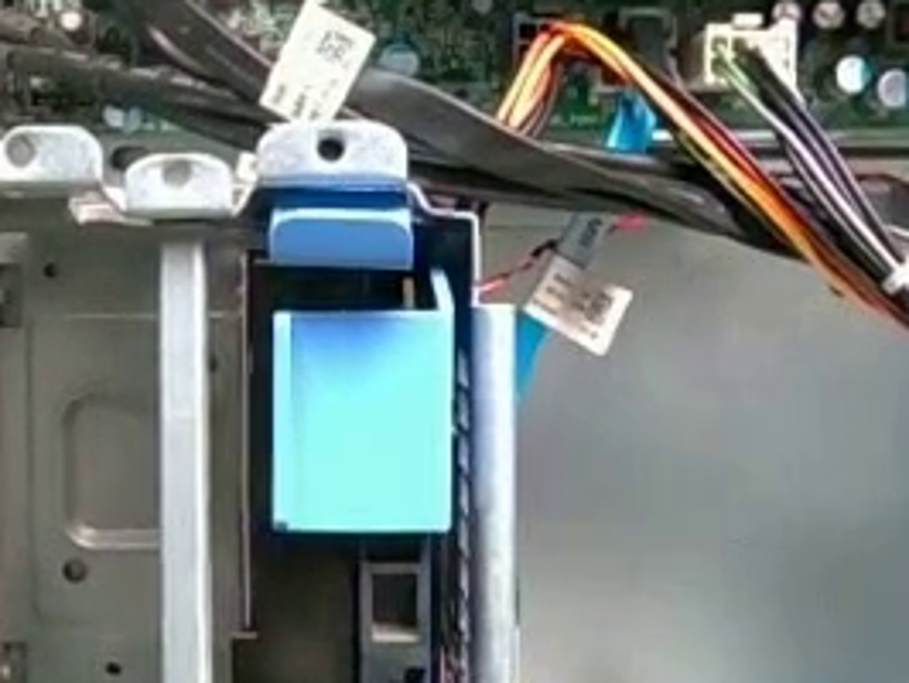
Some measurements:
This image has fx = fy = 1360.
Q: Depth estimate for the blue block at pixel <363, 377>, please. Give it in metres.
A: The depth of the blue block at pixel <363, 377> is 0.158 metres.
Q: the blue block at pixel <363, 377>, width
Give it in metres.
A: The true width of the blue block at pixel <363, 377> is 0.021 metres.
